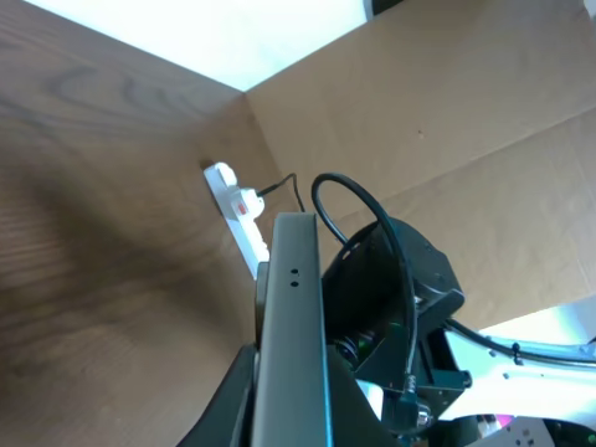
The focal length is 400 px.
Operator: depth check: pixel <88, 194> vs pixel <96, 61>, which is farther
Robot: Pixel <96, 61>.
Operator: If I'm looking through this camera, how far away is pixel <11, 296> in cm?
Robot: About 29.6 centimeters.
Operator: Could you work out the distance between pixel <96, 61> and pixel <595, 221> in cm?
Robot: About 103.2 centimeters.
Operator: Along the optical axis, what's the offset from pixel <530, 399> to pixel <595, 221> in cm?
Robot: About 60.3 centimeters.
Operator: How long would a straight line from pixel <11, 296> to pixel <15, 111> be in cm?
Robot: About 18.0 centimeters.
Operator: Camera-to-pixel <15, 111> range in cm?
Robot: About 37.0 centimeters.
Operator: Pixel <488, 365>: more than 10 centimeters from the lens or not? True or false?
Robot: True.
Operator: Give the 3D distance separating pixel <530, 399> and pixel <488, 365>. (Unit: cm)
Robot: About 4.4 centimeters.
